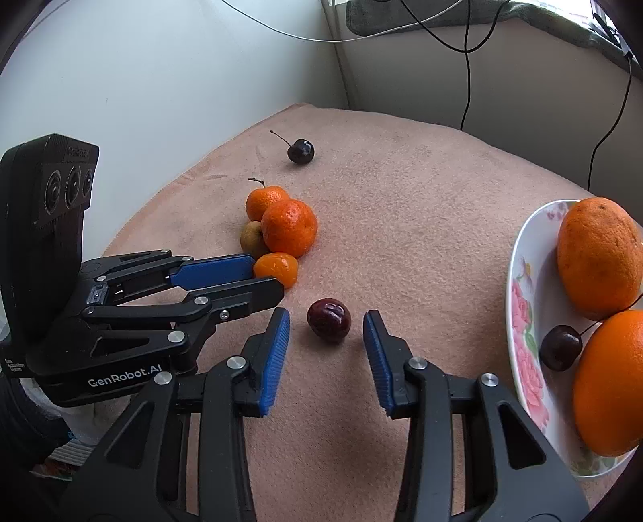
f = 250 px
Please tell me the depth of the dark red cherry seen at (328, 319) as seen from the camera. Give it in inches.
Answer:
From the viewpoint of this photo, the dark red cherry seen at (328, 319) is 4.8 in away.
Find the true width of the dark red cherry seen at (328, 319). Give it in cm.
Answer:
The dark red cherry seen at (328, 319) has a width of 2.4 cm.
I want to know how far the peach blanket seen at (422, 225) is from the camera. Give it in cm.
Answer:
The peach blanket seen at (422, 225) lies at roughly 16.5 cm from the camera.
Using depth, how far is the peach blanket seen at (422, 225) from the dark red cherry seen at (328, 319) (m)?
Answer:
The segment joining the peach blanket seen at (422, 225) and the dark red cherry seen at (328, 319) has a length of 0.097 m.
